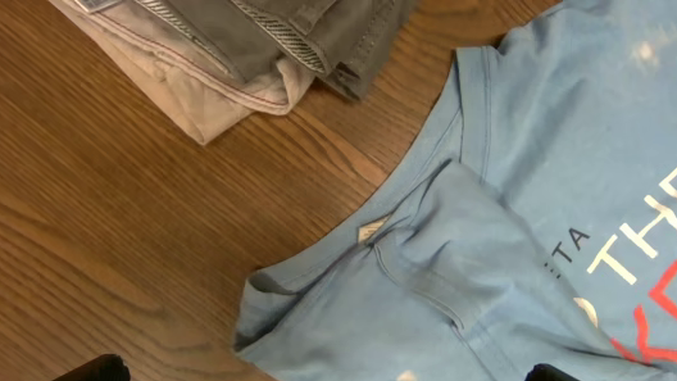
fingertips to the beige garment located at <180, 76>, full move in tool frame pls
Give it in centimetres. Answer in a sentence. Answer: The end effector reaches the beige garment with its fingertips after moving 8.8cm left, 4.7cm up and 19.1cm forward.
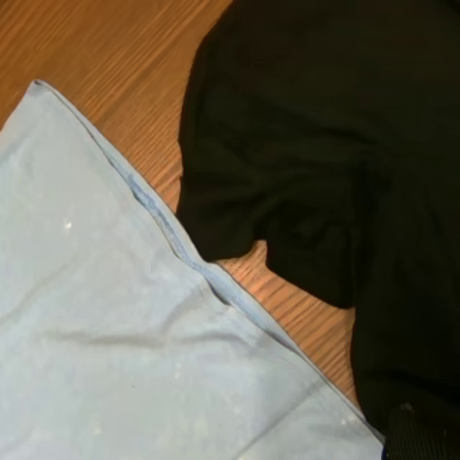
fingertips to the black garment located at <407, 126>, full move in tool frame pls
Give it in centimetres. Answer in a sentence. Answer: The end effector reaches the black garment located at <407, 126> with its fingertips after moving 18.0cm right, 1.4cm up and 29.2cm forward.
